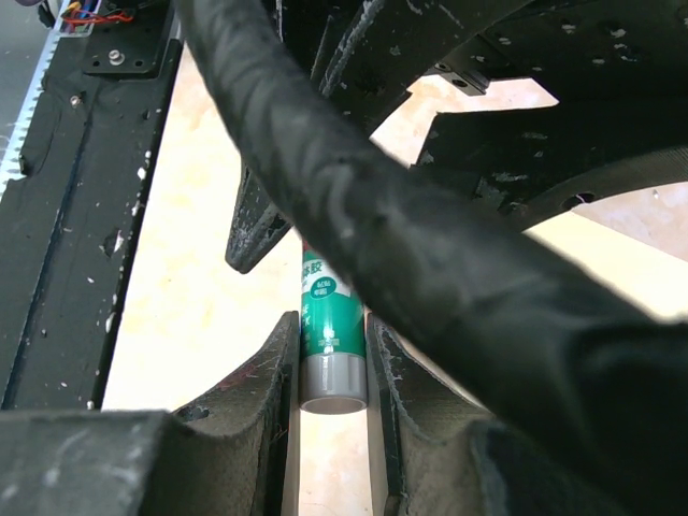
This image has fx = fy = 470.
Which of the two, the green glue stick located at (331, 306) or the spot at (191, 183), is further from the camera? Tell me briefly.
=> The spot at (191, 183) is further.
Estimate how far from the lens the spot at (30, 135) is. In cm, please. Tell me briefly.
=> 40.2 cm.
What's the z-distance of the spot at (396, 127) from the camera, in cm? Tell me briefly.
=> It's roughly 38.5 cm from the lens.
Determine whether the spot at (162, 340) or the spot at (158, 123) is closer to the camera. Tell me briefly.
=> the spot at (162, 340)
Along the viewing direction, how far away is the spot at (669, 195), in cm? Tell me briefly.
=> About 34.6 cm from the camera.
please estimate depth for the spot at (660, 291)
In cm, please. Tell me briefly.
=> I'd say 32.0 cm.
